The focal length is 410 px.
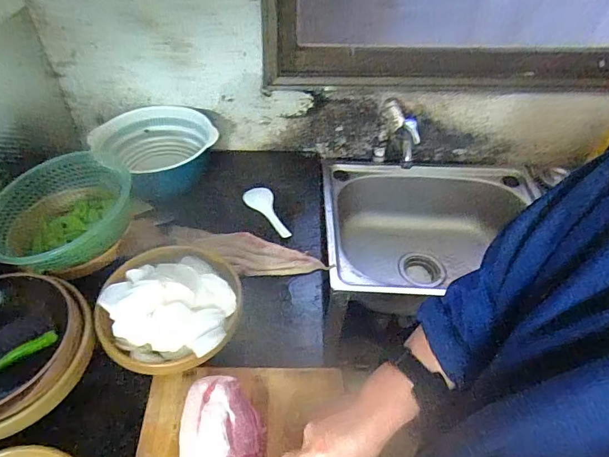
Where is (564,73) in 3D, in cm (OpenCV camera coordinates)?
(58.1, -35.0, 99.0)

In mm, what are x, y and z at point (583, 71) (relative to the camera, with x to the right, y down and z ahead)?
(622, -352, 990)

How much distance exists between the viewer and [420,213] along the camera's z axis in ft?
3.76

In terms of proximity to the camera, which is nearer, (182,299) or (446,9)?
(182,299)

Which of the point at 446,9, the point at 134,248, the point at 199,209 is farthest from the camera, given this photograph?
the point at 446,9

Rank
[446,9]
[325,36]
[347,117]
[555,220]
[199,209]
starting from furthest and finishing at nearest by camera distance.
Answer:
[446,9], [325,36], [347,117], [199,209], [555,220]

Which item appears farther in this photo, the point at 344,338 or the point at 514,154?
the point at 514,154

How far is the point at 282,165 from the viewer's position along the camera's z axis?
1058mm

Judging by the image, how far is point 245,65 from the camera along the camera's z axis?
3.152ft

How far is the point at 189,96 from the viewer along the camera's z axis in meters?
0.98

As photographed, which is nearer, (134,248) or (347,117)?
(134,248)

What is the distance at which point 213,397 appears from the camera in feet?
1.80

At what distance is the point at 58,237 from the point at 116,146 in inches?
11.95

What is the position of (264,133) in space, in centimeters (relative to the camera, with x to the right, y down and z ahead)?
(-10.7, -24.8, 107.2)

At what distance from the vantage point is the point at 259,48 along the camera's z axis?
3.149 ft

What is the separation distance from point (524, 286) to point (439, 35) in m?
1.38

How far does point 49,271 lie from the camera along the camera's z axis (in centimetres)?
66.0

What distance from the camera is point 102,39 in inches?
33.64

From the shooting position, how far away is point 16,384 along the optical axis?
552mm

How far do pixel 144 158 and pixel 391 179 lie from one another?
0.63 meters

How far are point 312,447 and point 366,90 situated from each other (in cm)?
81.0

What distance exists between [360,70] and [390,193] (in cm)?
32.3

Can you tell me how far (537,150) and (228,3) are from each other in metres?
0.85
